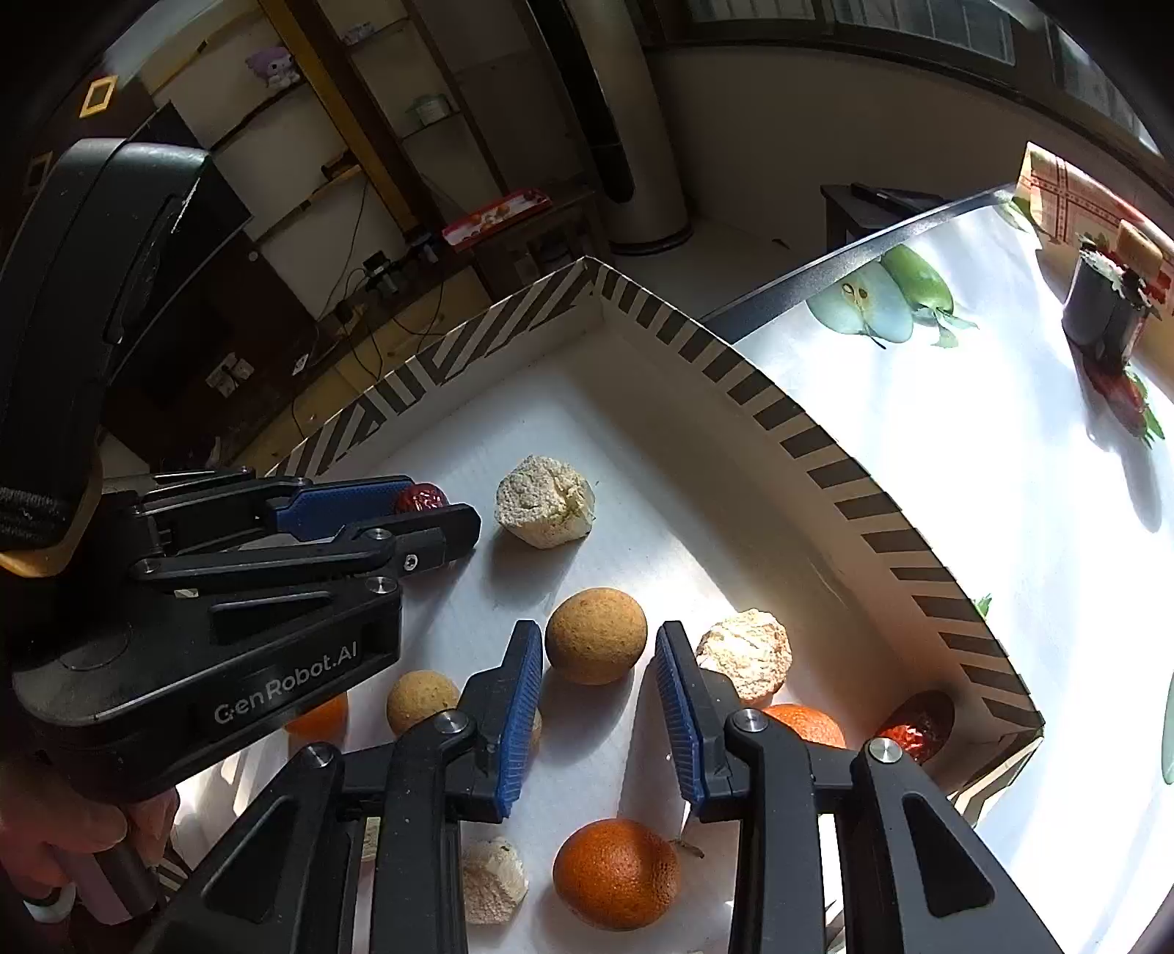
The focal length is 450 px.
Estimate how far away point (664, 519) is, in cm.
14.5
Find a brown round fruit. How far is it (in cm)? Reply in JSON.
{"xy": [596, 635], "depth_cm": 11.0}
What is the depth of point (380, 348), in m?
1.32
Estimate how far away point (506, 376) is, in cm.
19.1
